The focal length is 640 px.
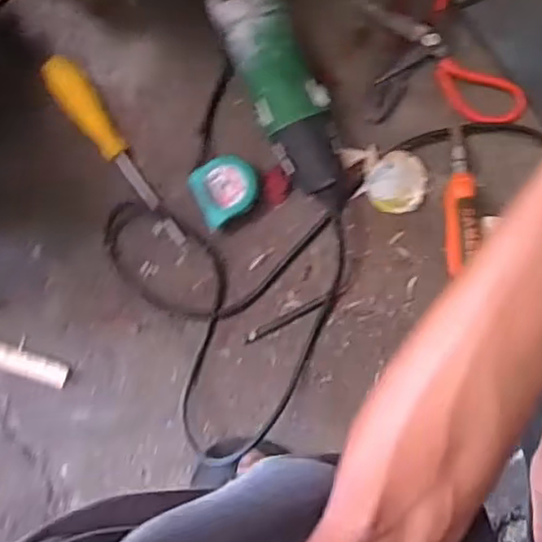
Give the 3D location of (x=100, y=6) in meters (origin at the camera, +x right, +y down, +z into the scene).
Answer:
(-0.170, -0.272, 0.672)

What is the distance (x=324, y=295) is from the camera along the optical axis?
65.2 cm

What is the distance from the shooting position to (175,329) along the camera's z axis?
66.0cm

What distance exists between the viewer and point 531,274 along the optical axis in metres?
0.303

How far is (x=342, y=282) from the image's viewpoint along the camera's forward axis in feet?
2.098

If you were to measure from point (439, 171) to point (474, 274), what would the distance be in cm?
33.2

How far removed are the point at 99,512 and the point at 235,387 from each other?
1.017 feet

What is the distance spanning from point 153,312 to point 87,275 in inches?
2.75

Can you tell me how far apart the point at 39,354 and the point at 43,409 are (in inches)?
2.01

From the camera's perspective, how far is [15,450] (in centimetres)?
67.3

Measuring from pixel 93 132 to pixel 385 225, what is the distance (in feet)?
0.963

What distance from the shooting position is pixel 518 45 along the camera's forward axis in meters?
0.607

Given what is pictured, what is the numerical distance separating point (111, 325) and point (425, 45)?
1.338 feet

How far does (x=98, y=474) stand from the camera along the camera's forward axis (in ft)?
2.182

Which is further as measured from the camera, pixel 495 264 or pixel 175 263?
pixel 175 263

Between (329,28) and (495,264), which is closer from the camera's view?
(495,264)

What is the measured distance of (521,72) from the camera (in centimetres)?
60.6

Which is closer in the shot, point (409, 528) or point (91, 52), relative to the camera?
point (409, 528)

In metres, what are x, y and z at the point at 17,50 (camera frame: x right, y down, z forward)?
(-0.226, -0.205, 0.622)

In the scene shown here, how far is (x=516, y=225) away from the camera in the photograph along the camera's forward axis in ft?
1.002

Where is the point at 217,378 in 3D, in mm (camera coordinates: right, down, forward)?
(-45, 99, 658)
